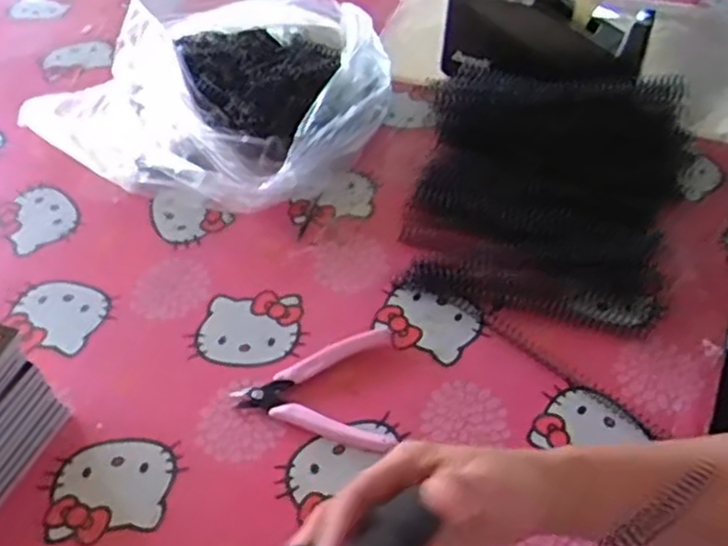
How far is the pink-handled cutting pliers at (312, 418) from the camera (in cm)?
53.9
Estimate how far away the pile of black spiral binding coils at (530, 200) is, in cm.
63.4
